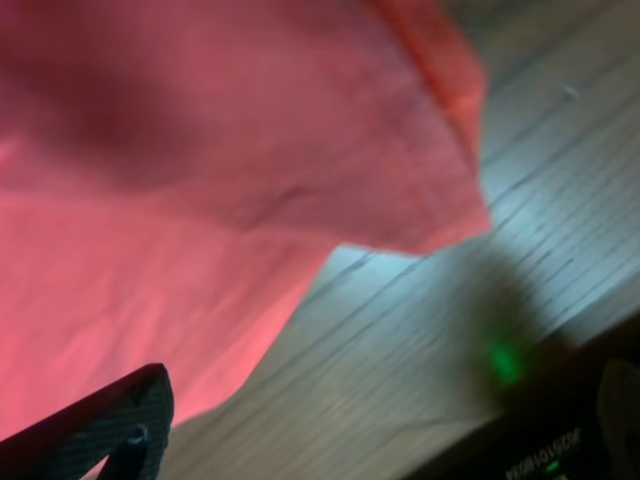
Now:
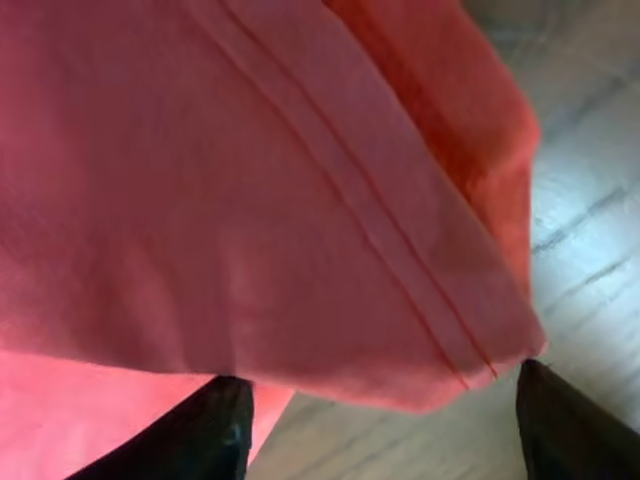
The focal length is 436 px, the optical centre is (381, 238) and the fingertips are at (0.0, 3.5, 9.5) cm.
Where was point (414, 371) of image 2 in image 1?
[413, 227]
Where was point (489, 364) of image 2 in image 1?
[457, 226]
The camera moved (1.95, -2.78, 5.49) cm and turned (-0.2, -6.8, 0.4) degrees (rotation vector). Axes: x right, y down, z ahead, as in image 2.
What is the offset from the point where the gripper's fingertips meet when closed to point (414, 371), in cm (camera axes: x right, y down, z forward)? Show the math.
In image 1: (413, 227)
Lens distortion: small
Without the rotation = (413, 227) rotated by (0.2, 6.8, -0.4) degrees = (466, 225)
Shift in y = 225 - 371 = -146 px
Pixels from centre = 225 - 238 = -13 px
Depth = (focal length * move down - pixels from centre * move ahead) / shift = (436 * (-2.78) - (-13) * 5.49) / (-146) = (-1212.08 - (-71.37)) / (-146) = -1140.71 / (-146) = 7.8 cm
Right of the camera = (x - centre x) * depth / focal length = (414 - 381) * 7.8 / 436 = 0.6 cm
Down from the camera = (y - centre y) * depth / focal length = (371 - 238) * 7.8 / 436 = 2.4 cm
Offset = (right, down, depth) - fingertips = (0.6, 2.4, 7.8) - (0.0, 3.5, 9.5) = (0.6, -1.1, -1.7) cm
Between the fingers? maybe
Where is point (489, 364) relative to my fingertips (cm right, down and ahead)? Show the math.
In image 1: (457, 226)
Lens distortion: small
Without the rotation = (457, 226) rotated by (0.2, 6.8, -0.4) degrees = (512, 223)
Shift in y = 223 - 364 = -141 px
Pixels from centre = 223 - 238 = -15 px
Depth = (focal length * move down - pixels from centre * move ahead) / shift = (436 * (-2.78) - (-15) * 5.49) / (-141) = (-1212.08 - (-82.35)) / (-141) = -1129.73 / (-141) = 8.0 cm
Right of the camera = (x - centre x) * depth / focal length = (489 - 381) * 8.0 / 436 = 2.0 cm
Down from the camera = (y - centre y) * depth / focal length = (364 - 238) * 8.0 / 436 = 2.3 cm
Offset = (right, down, depth) - fingertips = (2.0, 2.3, 8.0) - (0.0, 3.5, 9.5) = (2.0, -1.2, -1.5) cm
Between the fingers? maybe
